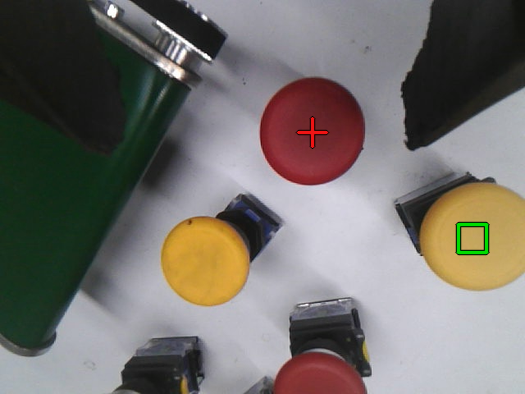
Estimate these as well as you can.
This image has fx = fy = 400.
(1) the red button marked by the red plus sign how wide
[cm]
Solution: roughly 3.8 centimeters
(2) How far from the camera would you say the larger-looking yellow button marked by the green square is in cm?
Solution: roughly 14.1 centimeters
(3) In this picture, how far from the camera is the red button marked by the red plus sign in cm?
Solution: roughly 14.7 centimeters
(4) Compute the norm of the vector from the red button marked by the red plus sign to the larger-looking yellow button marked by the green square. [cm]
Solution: roughly 6.7 centimeters
